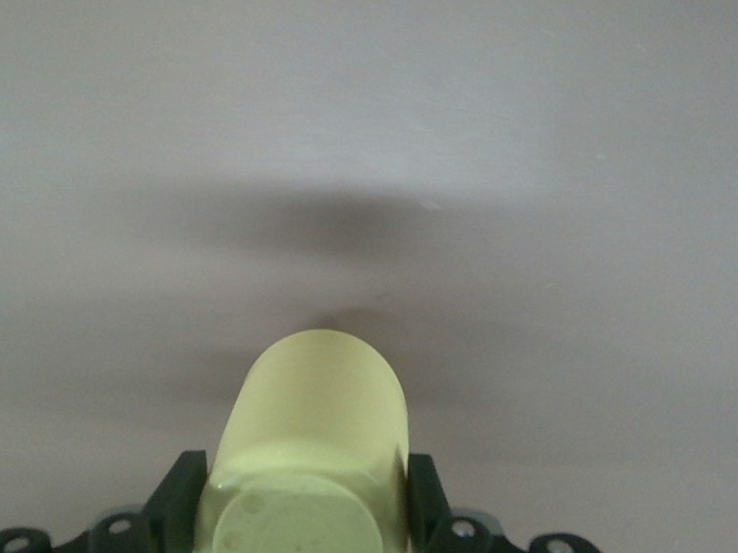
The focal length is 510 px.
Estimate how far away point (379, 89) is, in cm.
25.3
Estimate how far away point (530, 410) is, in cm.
28.2
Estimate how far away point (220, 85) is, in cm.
25.5
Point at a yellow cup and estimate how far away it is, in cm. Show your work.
Pixel: (301, 520)
Edges: (213, 467), (404, 470)
Apparent size = √((404 − 213)² + (470 − 467)²) = 191 px
Actual size ≈ 5.1 cm
Distance = focal length × actual size / apparent size = 510 × 5.1 / 191 = 13.6 cm
